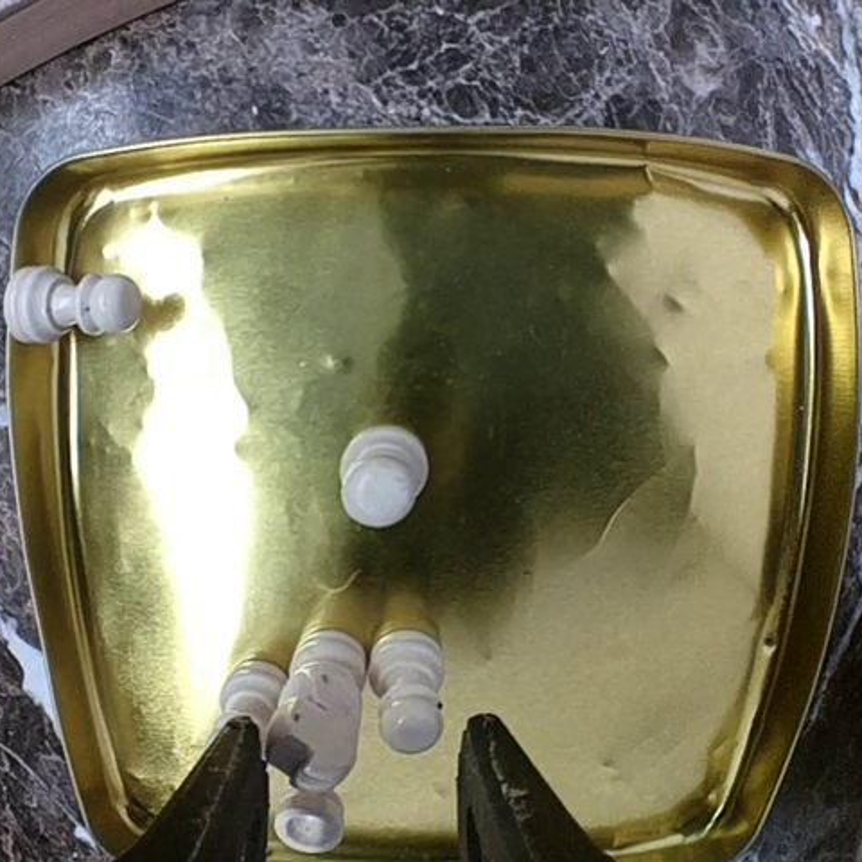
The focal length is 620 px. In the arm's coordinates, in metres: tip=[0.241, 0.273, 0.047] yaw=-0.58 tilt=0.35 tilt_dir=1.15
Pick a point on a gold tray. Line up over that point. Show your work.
Gold tray: at (606, 322)
Spot straight below the gripper: (365, 717)
Gap right in the picture: about 0.047 m
Gap up in the picture: about 0.071 m
Picture right, in the arm's axes = (cos(yaw), sin(yaw)) = (cos(-0.58), sin(-0.58)) = (0.836, -0.548)
Picture up, in the arm's axes = (-sin(yaw), cos(yaw)) = (0.548, 0.836)
Move = gap right * picture right + gap up * picture up = 0.047 * (0.836, -0.548) + 0.071 * (0.548, 0.836) = (0.078, 0.034) m
Target = tip + move = (0.241, 0.273) + (0.078, 0.034) = (0.319, 0.307) m
Distance to move = sqrt(0.078^2 + 0.034^2) = 0.085 m
Lined up before the move (within 0.02 m)? 0.085 >= 0.02, so no
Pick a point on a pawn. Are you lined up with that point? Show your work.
Pawn: at (43, 304)
Spot straight below the gripper: (365, 717)
Gap right in the picture: about -0.063 m
Gap up in the picture: about 0.076 m
Picture right, in the arm's axes = (cos(yaw), sin(yaw)) = (cos(-0.58), sin(-0.58)) = (0.836, -0.548)
Picture up, in the arm's axes = (-sin(yaw), cos(yaw)) = (0.548, 0.836)
Move = gap right * picture right + gap up * picture up = -0.063 * (0.836, -0.548) + 0.076 * (0.548, 0.836) = (-0.011, 0.098) m
Target = tip + move = (0.241, 0.273) + (-0.011, 0.098) = (0.230, 0.371) m
Distance to move = sqrt((-0.011)^2 + 0.098^2) = 0.099 m
Lined up (within 0.02 m)? 0.099 >= 0.02, so no
